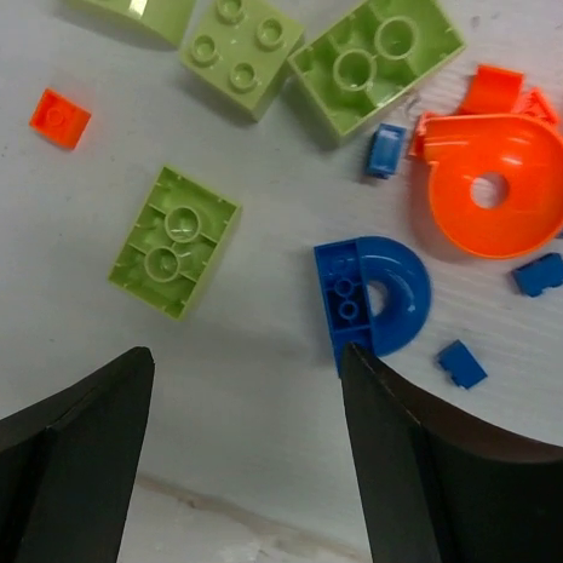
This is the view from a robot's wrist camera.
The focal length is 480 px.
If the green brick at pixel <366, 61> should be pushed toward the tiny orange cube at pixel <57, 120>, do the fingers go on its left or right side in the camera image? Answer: Right
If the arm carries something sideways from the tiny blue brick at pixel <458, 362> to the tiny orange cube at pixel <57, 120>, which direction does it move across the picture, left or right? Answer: Left
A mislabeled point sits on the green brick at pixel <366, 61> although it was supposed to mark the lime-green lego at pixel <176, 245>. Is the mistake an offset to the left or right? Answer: Right
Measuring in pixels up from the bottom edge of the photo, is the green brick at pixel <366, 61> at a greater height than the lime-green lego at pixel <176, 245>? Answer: Yes
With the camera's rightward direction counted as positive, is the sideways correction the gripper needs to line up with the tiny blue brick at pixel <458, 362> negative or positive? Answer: Positive
